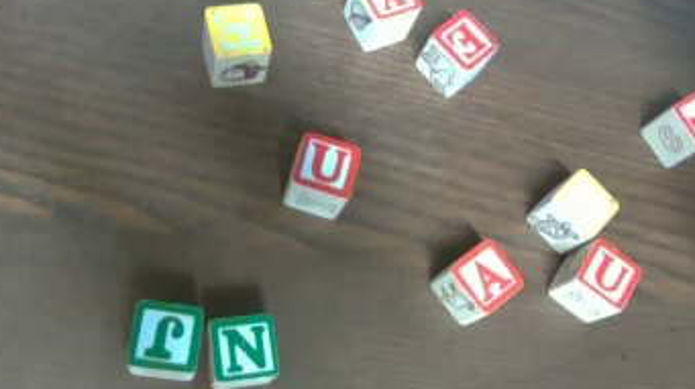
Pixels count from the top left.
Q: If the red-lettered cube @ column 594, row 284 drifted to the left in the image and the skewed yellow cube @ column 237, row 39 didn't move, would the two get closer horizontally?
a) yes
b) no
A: a
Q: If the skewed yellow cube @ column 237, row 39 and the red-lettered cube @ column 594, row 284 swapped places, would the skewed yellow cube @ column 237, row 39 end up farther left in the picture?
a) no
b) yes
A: a
